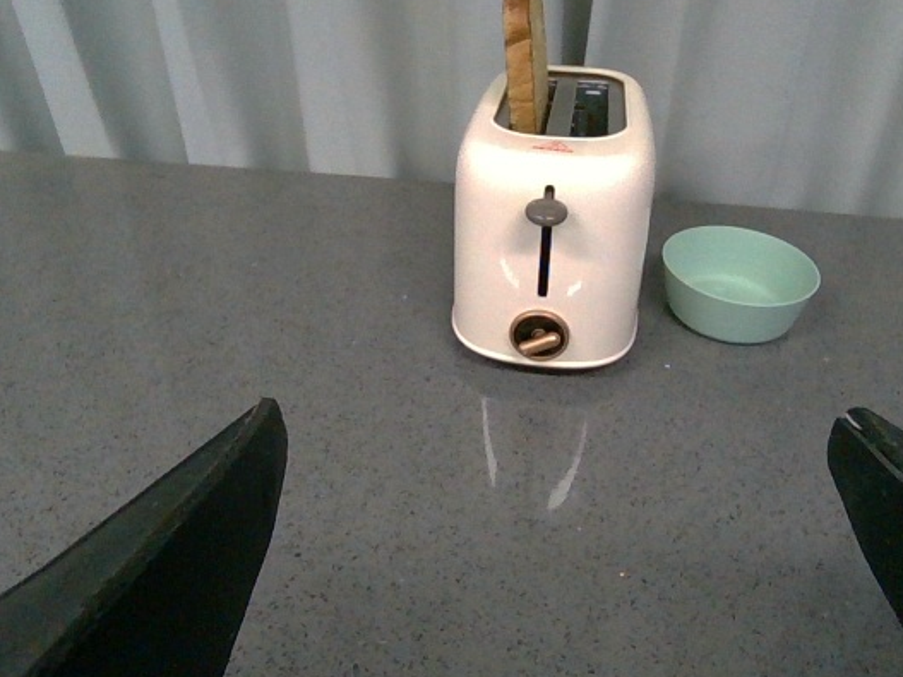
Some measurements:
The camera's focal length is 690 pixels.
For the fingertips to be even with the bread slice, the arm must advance 39 centimeters.
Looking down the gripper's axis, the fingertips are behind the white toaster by 28 centimeters.
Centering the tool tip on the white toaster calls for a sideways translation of 3 centimeters to the right.
